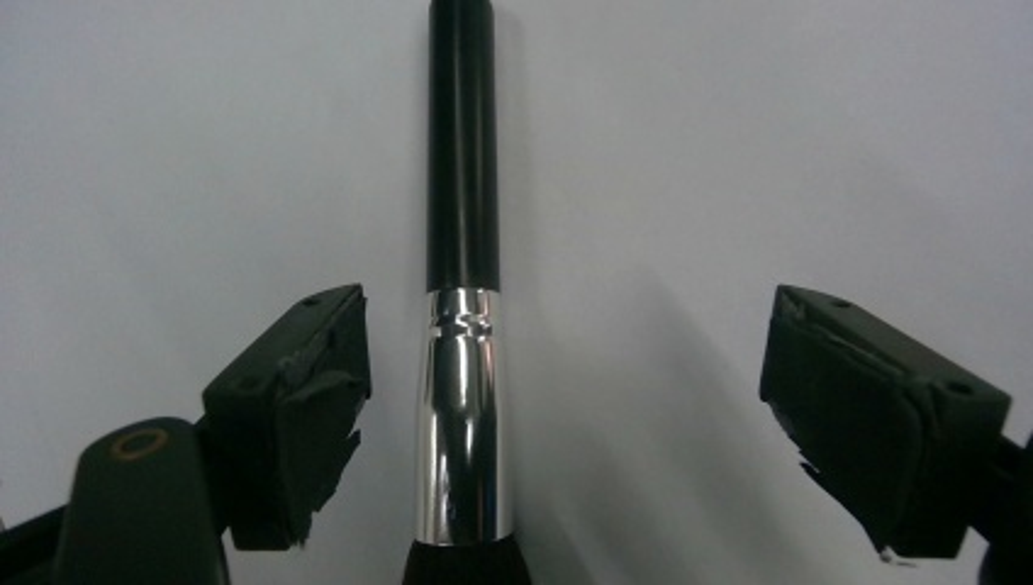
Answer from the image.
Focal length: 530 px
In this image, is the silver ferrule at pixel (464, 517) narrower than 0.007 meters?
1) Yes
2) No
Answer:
2
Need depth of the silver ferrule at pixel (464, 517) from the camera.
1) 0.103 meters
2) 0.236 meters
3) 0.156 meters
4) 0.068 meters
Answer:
1
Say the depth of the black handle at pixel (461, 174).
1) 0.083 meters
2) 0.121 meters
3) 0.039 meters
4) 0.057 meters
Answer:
2
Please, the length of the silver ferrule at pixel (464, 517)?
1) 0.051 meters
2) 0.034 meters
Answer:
1
